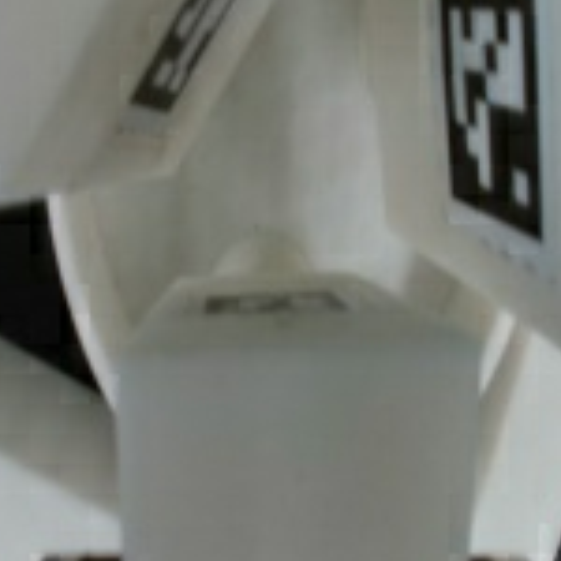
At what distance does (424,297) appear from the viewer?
14.7cm

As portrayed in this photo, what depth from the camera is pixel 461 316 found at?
13.9cm

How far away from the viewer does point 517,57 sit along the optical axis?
80 millimetres

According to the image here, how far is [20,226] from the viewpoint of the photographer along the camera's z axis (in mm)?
143

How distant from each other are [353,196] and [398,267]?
0.051 feet

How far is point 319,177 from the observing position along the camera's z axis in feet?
0.46

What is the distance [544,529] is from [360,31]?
0.07 m

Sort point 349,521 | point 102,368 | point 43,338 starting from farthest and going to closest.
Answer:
point 43,338 → point 102,368 → point 349,521

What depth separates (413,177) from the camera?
0.372 ft

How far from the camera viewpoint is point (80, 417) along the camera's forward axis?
5.39 inches

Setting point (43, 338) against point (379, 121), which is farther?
point (43, 338)

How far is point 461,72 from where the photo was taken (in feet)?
0.30

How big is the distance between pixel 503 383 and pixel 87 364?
10.0 centimetres

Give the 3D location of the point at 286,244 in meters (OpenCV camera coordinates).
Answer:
(0.001, -0.005, 0.139)

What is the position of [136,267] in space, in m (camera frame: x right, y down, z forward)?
(-0.035, -0.002, 0.140)

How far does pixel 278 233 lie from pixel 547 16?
0.246 feet

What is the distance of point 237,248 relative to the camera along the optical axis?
13.6 cm

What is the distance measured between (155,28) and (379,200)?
8.5cm

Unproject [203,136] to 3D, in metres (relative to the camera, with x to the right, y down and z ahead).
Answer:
(-0.018, -0.019, 0.137)

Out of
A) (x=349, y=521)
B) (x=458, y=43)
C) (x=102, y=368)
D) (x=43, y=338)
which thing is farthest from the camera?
(x=43, y=338)

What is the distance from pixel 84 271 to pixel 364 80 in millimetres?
68

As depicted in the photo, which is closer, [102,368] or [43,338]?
[102,368]
